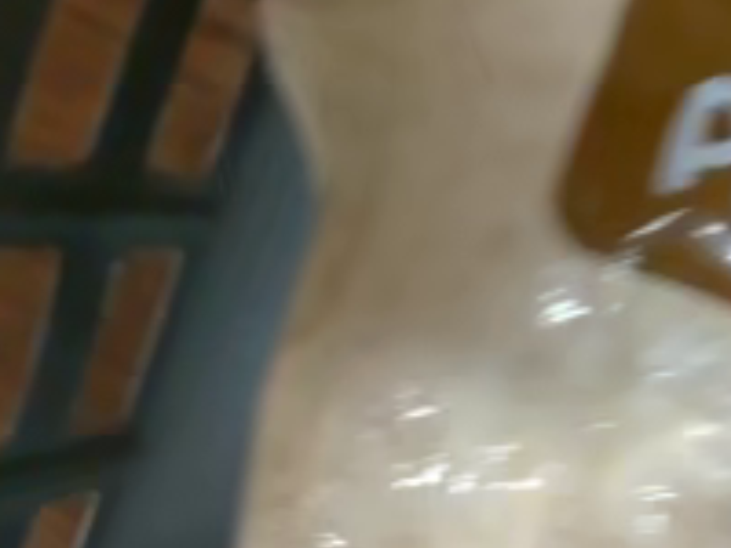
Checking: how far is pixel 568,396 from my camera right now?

0.122 metres

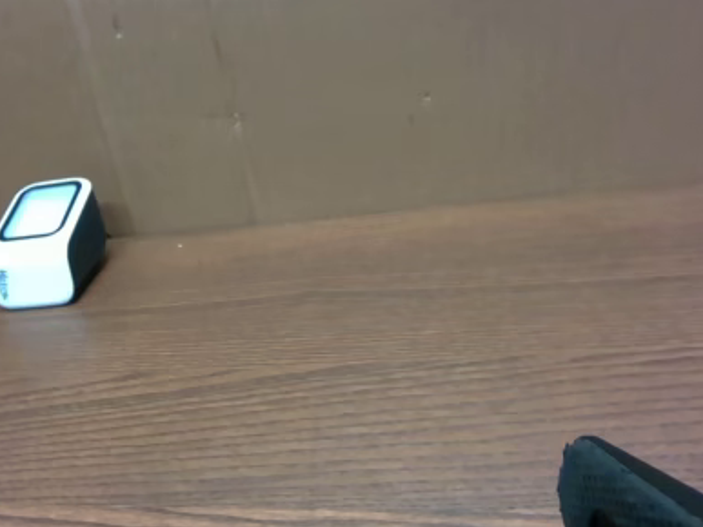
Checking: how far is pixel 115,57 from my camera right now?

0.576 metres

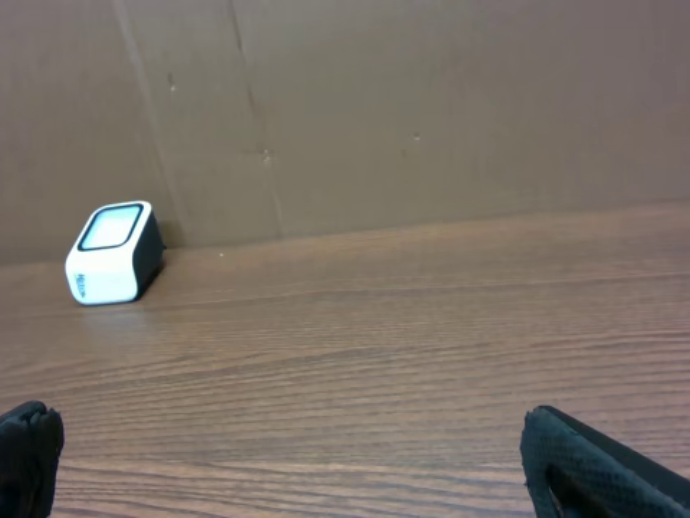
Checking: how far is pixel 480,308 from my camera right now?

0.446 metres

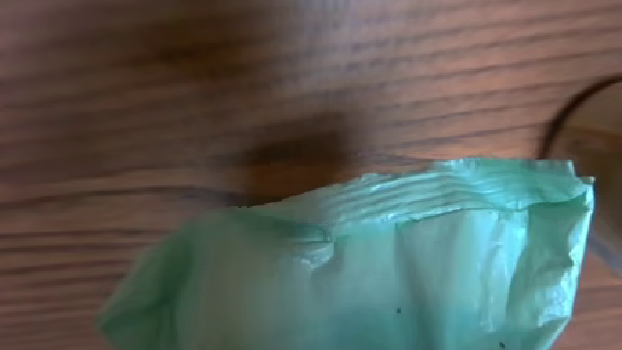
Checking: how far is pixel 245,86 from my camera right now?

0.142 metres

